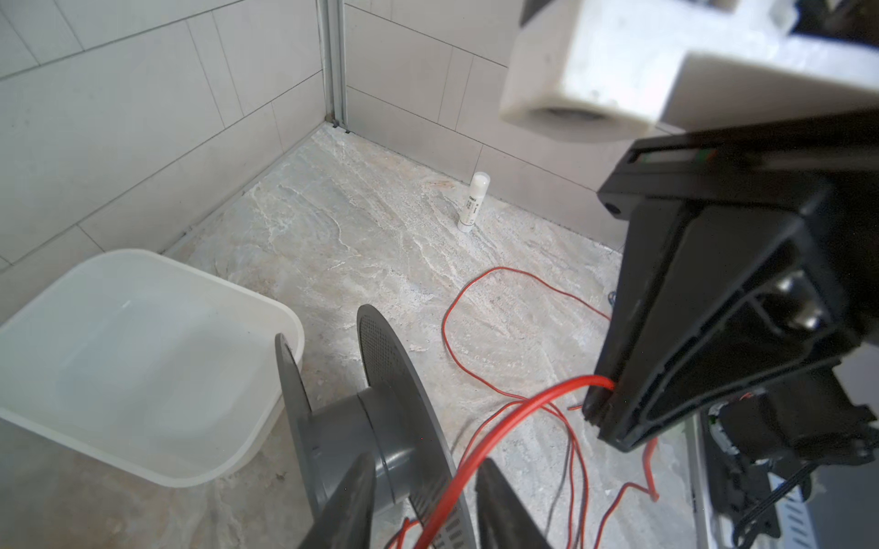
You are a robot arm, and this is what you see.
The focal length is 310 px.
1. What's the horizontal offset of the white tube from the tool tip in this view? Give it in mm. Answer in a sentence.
Measured left/right from the fingertips, the white tube sits 88 mm to the right.
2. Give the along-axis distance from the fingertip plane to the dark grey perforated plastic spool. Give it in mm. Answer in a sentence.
Depth-wise, along the approach, the dark grey perforated plastic spool lies in front of the fingers by 88 mm.
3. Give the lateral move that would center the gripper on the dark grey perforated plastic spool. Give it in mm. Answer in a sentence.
Lining my fingers up with the dark grey perforated plastic spool takes a sideways move of 26 mm to the left.
